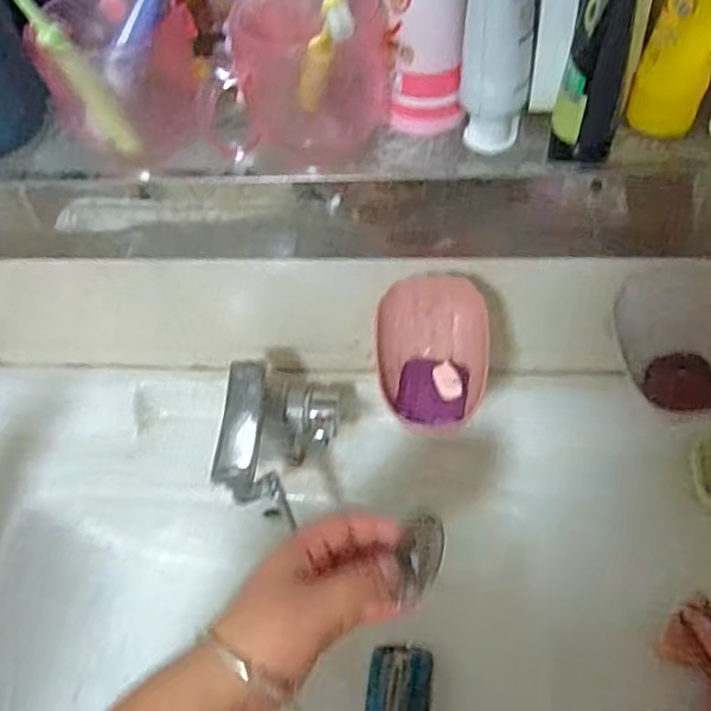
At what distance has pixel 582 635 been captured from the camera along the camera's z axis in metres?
0.607

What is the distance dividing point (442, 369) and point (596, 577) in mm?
254

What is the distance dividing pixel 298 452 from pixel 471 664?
0.256 m

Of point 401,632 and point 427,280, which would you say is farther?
point 401,632

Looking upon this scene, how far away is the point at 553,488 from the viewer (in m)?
0.653

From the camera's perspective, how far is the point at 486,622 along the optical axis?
0.647m

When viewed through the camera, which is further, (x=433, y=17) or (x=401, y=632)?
(x=401, y=632)

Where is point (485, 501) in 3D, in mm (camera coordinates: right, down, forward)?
(128, 144, 677)

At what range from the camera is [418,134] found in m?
0.408

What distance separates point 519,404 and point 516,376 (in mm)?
29

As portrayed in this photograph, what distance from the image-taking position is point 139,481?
716 millimetres

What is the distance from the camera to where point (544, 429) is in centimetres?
66.4

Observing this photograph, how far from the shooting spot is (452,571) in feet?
2.214

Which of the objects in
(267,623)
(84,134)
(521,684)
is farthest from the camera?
(521,684)

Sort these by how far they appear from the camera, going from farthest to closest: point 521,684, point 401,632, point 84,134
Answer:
point 401,632 > point 521,684 > point 84,134

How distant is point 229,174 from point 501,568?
46.2 cm

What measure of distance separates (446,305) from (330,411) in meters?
0.157

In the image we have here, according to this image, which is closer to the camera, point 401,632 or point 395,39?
point 395,39

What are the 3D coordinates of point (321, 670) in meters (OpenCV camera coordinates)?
(-0.033, 0.307, 0.670)

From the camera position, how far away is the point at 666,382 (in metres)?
0.512

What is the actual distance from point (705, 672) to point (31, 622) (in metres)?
0.586

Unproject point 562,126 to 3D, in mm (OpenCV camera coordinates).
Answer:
(106, -118, 353)

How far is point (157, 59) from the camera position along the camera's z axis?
0.382m
